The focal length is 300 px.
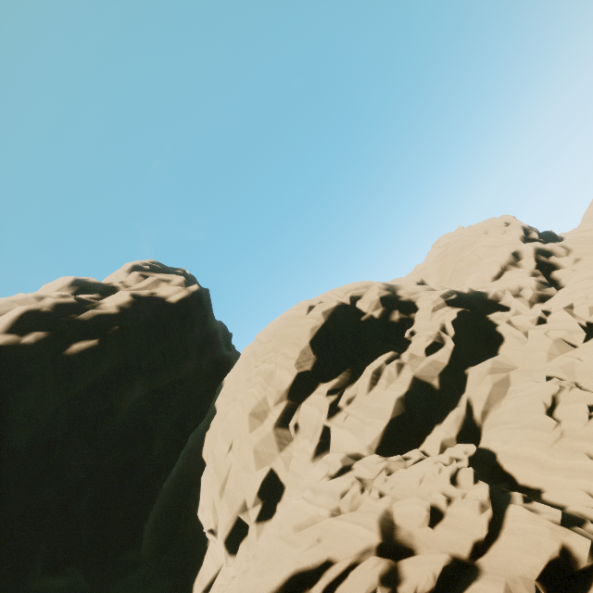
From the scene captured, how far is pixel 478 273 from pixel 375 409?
62.6 ft

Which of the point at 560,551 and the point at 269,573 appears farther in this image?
the point at 269,573

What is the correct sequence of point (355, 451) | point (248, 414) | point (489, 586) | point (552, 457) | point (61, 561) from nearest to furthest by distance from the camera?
point (489, 586) < point (552, 457) < point (355, 451) < point (248, 414) < point (61, 561)

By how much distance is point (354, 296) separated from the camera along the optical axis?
67.1 ft

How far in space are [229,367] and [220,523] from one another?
64.2 ft

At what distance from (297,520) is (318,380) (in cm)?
649

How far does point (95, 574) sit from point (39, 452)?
7.71 m

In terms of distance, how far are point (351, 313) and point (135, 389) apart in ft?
60.6

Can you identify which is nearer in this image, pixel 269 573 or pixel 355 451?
pixel 269 573

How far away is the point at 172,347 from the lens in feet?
90.5

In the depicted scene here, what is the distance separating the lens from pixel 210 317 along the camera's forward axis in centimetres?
3531

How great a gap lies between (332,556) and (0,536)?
1871 cm

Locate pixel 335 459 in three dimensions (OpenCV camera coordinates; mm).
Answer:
(1406, 5806, 10586)

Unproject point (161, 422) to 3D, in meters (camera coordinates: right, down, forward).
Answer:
(-10.98, 10.23, 24.16)

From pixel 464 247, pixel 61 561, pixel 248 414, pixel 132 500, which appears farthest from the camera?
pixel 464 247

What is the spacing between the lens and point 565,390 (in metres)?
11.0

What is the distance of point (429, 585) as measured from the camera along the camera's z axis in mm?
5500

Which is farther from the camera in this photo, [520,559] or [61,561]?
[61,561]

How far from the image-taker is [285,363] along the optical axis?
15000 millimetres

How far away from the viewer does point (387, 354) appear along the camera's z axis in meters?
15.7

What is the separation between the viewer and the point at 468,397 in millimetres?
13352

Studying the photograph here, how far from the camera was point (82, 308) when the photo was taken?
2627 centimetres

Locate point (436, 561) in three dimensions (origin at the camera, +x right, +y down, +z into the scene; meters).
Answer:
(2.78, 5.23, 5.87)
